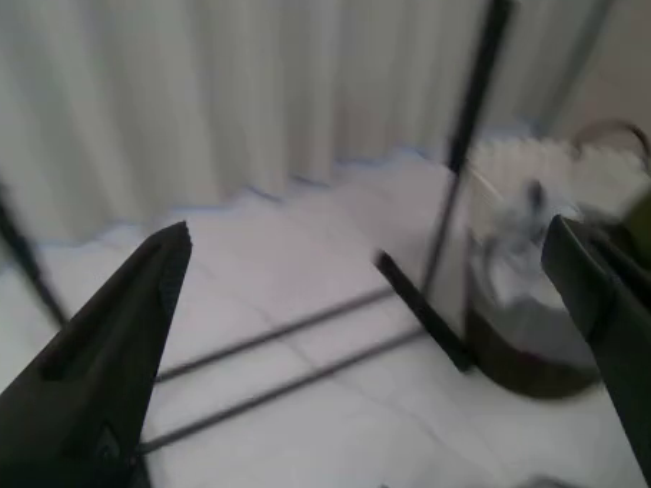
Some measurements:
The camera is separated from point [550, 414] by 1.00 m.
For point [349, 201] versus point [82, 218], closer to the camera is point [82, 218].
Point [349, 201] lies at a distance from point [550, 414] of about 0.83 m.
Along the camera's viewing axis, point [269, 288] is 1.22 m out.
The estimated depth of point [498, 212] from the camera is 0.76 m.
